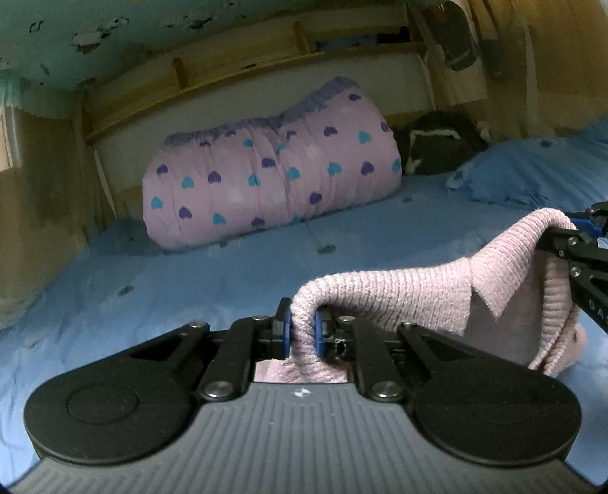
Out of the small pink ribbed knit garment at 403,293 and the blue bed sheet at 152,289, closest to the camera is the small pink ribbed knit garment.
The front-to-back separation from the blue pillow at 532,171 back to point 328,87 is 39.2 centimetres.
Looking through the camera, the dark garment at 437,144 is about 110.2 centimetres away.
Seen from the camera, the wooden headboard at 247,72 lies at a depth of 112.9 centimetres.
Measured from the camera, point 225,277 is 67.5 centimetres away.
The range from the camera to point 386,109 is 134.8 centimetres.
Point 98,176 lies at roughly 127.7 centimetres from the camera.
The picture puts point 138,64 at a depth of 106.8 centimetres.
